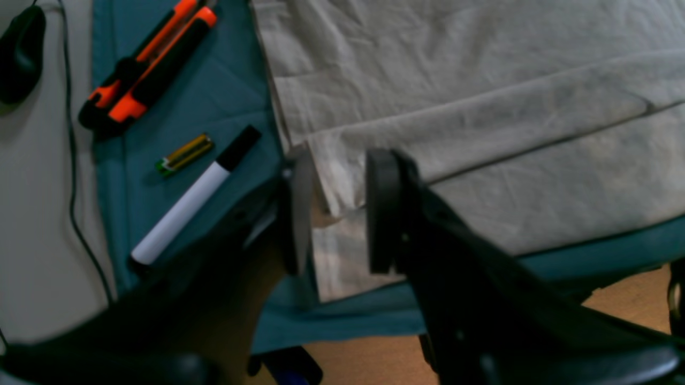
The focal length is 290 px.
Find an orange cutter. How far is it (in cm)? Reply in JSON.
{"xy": [144, 69], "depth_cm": 24.1}
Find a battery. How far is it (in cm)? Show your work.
Pixel: (184, 155)
Endpoints: (159, 172), (210, 139)
Apparent size = sqrt((210 - 159)^2 + (172 - 139)^2) = 61 px
True size: about 5.0 cm
Depth = focal length * true size / apparent size = 290 * 5.0 / 61 = 23.8 cm
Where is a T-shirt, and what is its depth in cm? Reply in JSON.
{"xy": [482, 107], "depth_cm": 22.6}
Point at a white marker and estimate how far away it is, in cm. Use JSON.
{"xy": [193, 198], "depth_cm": 23.2}
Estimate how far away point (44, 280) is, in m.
0.249
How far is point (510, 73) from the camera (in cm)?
22.7
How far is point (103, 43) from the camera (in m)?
0.272
